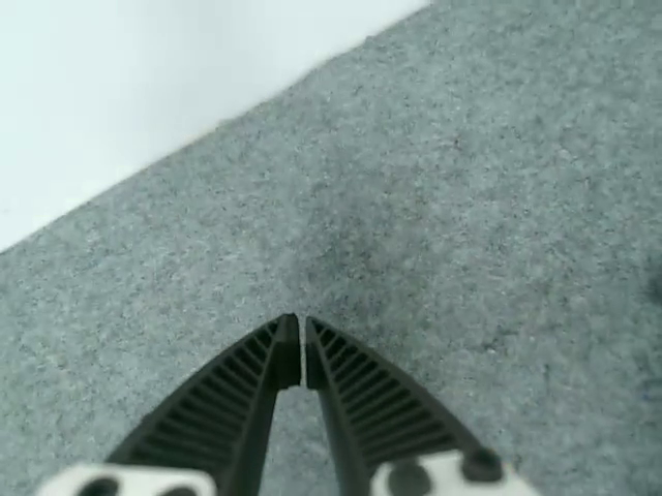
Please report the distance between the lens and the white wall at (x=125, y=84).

Approx. 32.0 centimetres

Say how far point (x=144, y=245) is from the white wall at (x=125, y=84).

Approx. 11.1 centimetres

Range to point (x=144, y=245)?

Approx. 33.1 centimetres

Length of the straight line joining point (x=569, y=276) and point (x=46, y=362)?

Approx. 33.4 centimetres

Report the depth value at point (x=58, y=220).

Approx. 35.0 centimetres

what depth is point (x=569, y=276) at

Approx. 29.0 centimetres

